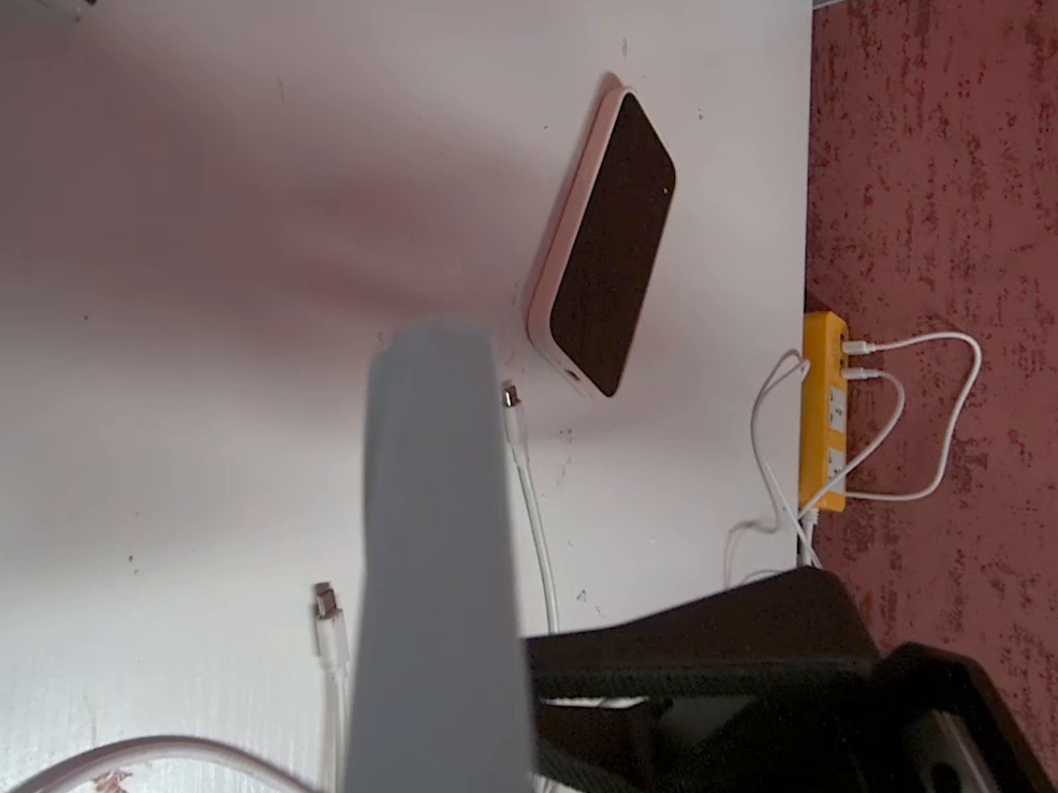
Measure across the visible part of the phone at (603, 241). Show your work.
Actual size ≈ 15.0 cm
Opposite edges: (565, 375), (642, 107)
Size in the image = √((642 - 565)² + (375 - 107)²) = 279 px
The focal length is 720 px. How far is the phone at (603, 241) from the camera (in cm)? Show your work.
Depth = focal length · actual size / size in the image = 720 · 15.0 / 279 = 38.7 cm
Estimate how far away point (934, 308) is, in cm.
61.2
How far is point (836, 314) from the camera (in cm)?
66.4
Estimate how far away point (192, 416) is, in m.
0.22
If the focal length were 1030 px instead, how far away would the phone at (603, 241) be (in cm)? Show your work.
Depth = focal length · actual size / size in the image = 1030 · 15.0 / 279 = 55.4 cm
